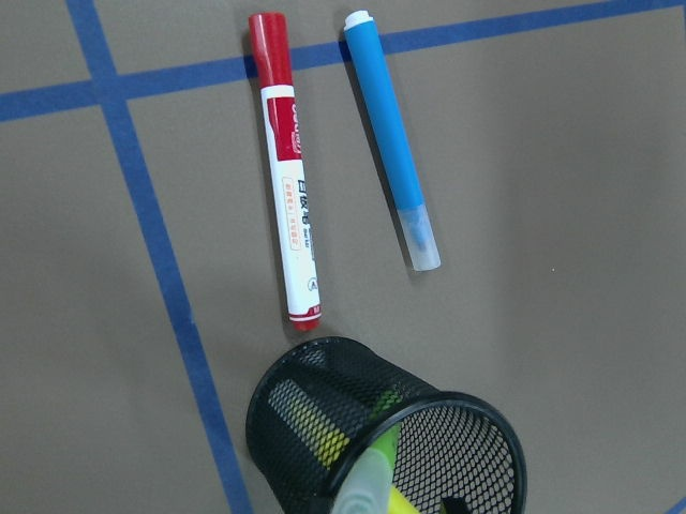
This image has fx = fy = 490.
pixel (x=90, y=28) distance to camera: 19.7 centimetres
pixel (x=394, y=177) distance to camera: 25.3 centimetres
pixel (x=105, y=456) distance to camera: 21.4 centimetres
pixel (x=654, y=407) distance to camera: 38.1 centimetres
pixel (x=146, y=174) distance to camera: 21.1 centimetres
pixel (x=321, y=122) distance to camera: 24.3 centimetres
